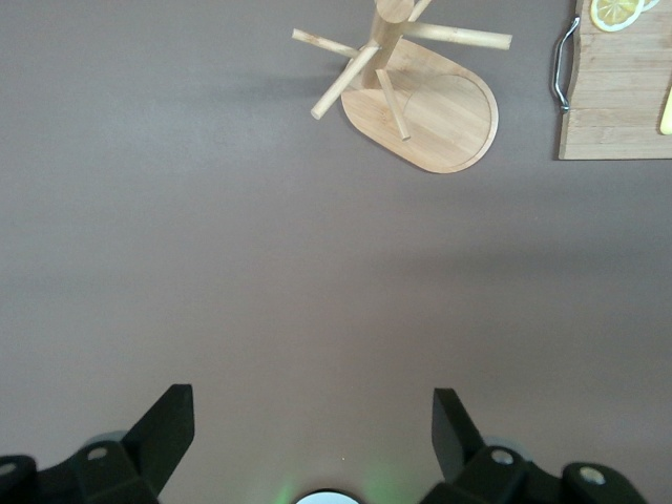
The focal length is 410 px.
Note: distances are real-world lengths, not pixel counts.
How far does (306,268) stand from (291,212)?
8.5 cm

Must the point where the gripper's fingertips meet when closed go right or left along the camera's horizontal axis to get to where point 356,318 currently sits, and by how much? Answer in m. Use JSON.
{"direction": "right", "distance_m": 0.037}

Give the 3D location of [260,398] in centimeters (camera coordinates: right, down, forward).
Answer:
(-12.7, 23.1, 66.0)

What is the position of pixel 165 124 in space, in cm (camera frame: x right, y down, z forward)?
(-23.9, -18.1, 55.6)

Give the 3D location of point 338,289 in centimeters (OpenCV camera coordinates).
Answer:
(-0.1, 4.9, 61.3)

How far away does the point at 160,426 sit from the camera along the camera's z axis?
0.401 ft

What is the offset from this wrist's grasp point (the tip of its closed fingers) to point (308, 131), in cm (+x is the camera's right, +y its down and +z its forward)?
(-3.2, -23.3, 39.3)

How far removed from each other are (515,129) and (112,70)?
54.8 centimetres

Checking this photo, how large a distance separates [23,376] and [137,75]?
51.2cm

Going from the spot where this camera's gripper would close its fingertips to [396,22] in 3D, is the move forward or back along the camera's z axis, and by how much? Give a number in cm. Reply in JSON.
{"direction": "forward", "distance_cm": 9.9}

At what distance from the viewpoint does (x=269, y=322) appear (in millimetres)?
627

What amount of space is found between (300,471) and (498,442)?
0.338 metres

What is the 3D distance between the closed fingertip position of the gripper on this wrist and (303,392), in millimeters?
519

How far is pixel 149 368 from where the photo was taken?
64.8 cm

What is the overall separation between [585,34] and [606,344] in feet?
1.478

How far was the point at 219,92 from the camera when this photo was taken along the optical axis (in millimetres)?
545

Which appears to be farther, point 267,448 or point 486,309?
point 267,448

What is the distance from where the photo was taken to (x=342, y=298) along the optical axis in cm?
61.6

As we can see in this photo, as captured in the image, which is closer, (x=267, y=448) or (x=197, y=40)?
(x=197, y=40)

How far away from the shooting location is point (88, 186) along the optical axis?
1.893 ft

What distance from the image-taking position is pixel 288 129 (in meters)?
0.556

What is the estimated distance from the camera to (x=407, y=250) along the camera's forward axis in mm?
597

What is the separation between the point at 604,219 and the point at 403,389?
39.2 cm

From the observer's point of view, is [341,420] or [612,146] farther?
[341,420]

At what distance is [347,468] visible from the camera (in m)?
0.692
